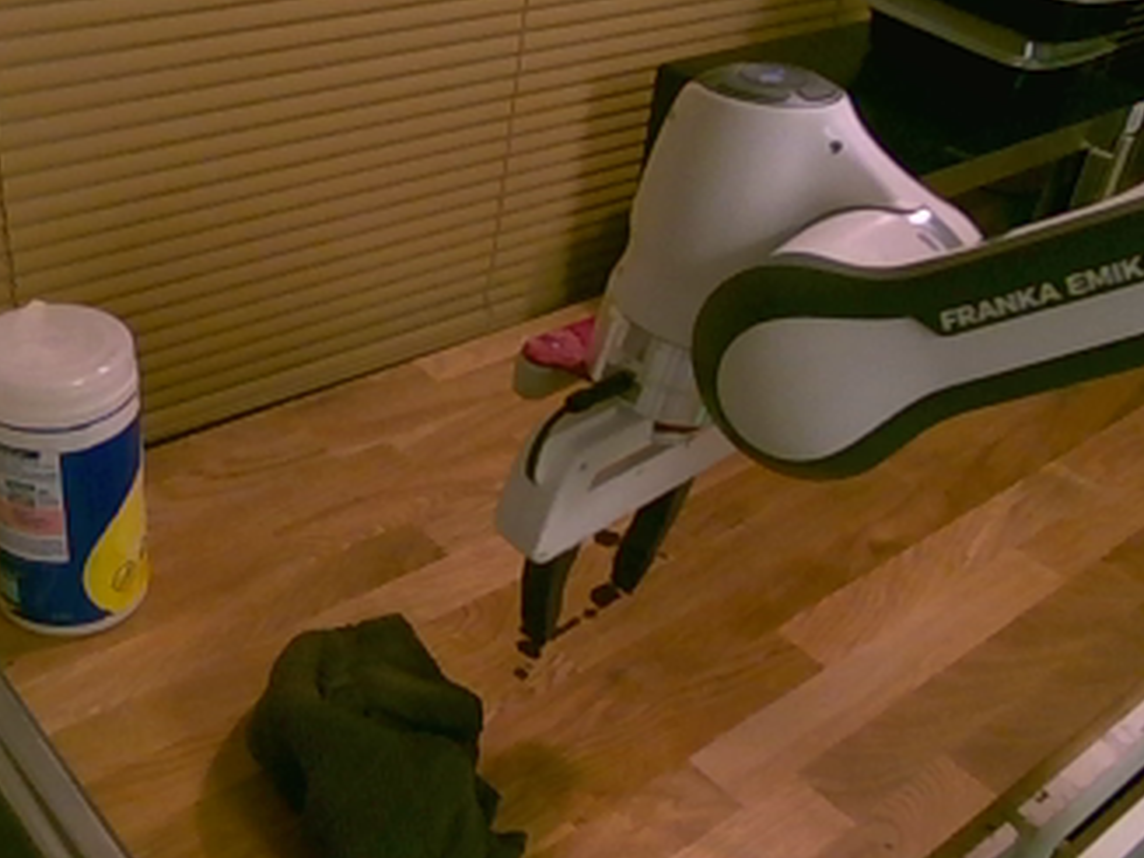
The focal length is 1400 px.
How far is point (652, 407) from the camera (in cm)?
72.9
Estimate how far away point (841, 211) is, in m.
0.656
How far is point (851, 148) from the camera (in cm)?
64.7
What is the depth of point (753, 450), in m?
0.606
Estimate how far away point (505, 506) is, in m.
0.742
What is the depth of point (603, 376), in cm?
74.5
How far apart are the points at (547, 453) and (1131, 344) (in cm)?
27.9
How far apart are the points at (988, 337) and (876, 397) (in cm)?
4.9
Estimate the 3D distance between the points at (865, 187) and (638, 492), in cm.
21.6
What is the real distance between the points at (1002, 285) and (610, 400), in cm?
22.9
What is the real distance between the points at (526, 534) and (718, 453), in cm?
15.9
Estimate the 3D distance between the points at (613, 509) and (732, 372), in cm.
18.9
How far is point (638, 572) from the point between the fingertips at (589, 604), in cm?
4.1
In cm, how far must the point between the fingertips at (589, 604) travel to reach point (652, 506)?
7.3
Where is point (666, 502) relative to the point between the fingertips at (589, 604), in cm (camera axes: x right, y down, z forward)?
4.5, -6.4, -1.8
